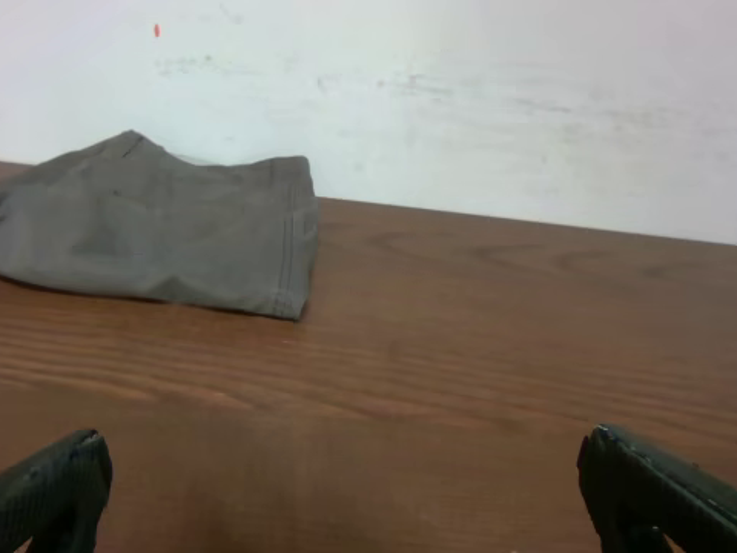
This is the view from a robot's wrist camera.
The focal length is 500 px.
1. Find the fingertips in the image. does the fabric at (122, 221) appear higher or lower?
The fabric at (122, 221) is higher in the image.
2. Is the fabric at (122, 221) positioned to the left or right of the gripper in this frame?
Left, no doubt.
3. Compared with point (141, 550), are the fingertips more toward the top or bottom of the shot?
The fingertips are closer to the top edge than point (141, 550).
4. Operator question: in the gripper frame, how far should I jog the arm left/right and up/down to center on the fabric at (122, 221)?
Move 7.6 in left and 2.9 in down.
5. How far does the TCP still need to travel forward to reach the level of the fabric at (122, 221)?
Approx. 13.2 in.
